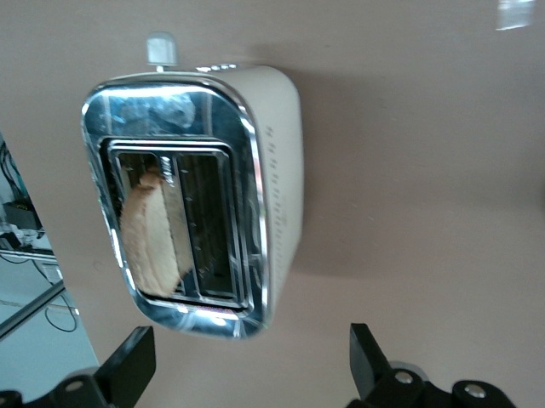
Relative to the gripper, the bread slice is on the left.
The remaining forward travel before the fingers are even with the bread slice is 9.4 cm.
